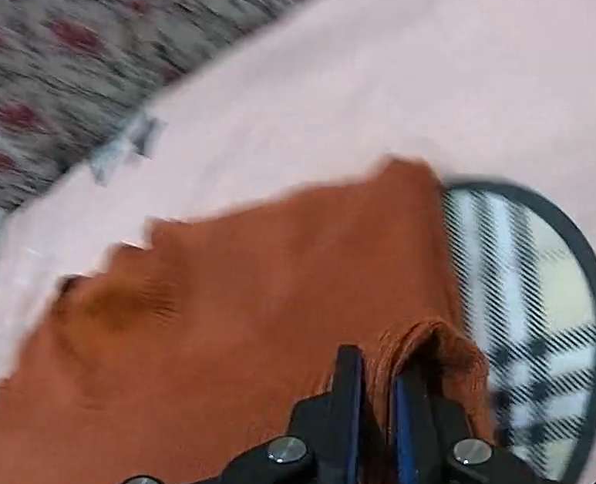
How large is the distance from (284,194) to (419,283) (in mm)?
85

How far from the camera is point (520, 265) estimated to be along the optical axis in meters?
0.124

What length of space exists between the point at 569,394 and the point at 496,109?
100mm

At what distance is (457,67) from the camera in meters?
0.174

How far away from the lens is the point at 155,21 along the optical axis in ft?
1.041

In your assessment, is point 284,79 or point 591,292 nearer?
point 591,292

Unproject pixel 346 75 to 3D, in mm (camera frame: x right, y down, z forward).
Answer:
(22, -81, 223)

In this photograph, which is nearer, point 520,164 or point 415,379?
point 415,379

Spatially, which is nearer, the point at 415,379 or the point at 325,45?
the point at 415,379

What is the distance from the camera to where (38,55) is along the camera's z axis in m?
0.351

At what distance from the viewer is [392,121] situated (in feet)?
0.619

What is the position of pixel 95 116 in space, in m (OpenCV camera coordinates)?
(-0.195, -0.116, 0.413)

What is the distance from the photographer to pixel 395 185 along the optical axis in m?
0.150

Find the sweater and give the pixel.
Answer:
(240, 316)

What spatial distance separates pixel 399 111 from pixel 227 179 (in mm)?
108

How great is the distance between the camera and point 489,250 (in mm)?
133

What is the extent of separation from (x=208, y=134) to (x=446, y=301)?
0.202 metres

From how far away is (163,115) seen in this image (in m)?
0.336
